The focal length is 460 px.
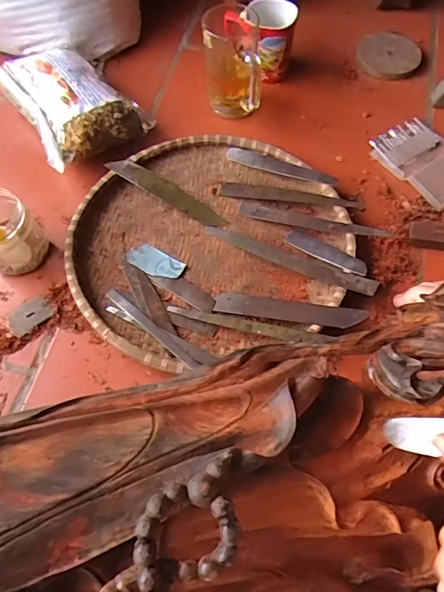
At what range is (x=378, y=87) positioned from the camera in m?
0.71

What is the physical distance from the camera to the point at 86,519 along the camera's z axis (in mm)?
199

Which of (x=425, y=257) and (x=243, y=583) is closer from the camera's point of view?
(x=243, y=583)

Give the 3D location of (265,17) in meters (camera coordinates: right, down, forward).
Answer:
(0.065, -0.419, 0.699)

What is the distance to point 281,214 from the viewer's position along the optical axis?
59.1cm

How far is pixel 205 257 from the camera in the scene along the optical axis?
57.7 cm

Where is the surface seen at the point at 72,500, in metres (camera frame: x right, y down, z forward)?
(-0.065, 0.089, 0.202)

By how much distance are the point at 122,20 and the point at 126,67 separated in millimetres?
71

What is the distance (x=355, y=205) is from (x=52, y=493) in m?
0.49

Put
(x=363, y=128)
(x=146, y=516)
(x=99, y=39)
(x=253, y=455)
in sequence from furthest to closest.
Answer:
(x=99, y=39), (x=363, y=128), (x=253, y=455), (x=146, y=516)

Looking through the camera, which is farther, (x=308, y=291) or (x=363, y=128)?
(x=363, y=128)

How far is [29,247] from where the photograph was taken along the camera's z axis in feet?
1.87

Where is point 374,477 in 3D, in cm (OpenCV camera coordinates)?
(8.2, 9.8, 24.9)

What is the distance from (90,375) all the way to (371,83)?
59.9cm

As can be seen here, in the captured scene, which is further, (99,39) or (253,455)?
(99,39)

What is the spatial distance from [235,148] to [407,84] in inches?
11.94

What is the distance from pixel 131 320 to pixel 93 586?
0.34 metres

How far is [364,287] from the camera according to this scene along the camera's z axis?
519 millimetres

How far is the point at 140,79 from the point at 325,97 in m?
0.32

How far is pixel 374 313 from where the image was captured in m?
0.53

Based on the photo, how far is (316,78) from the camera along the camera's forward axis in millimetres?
738

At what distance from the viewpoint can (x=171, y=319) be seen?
21.02 inches

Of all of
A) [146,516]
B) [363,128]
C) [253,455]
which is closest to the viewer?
[146,516]
